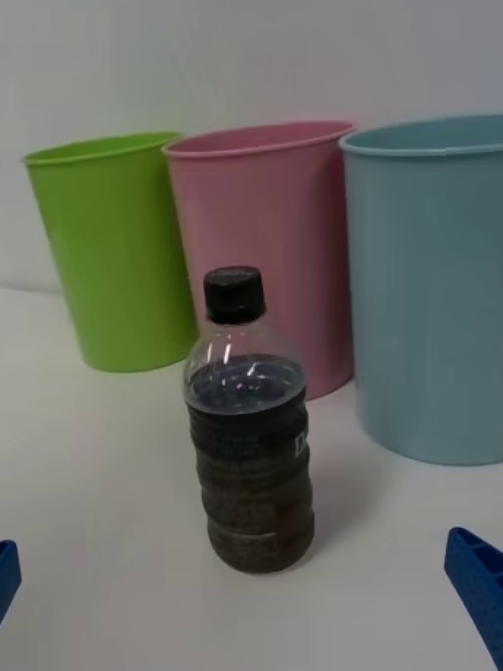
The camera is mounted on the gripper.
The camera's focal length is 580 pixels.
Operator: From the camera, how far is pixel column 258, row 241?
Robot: Roughly 45.8 centimeters.
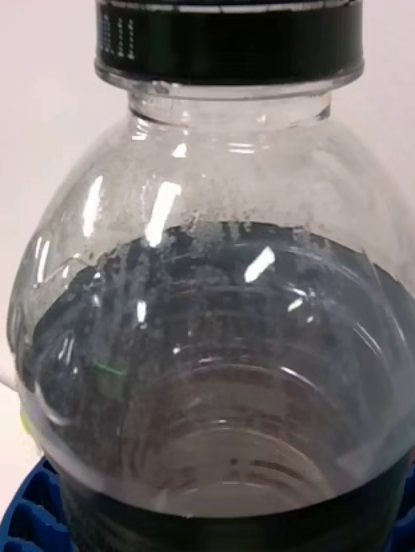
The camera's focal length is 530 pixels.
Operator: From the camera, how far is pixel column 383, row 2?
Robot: Roughly 26.8 centimeters.
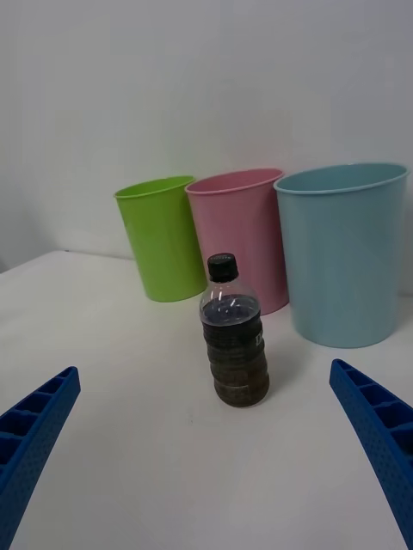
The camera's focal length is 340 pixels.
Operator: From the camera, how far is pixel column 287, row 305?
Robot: Roughly 59.4 centimeters.
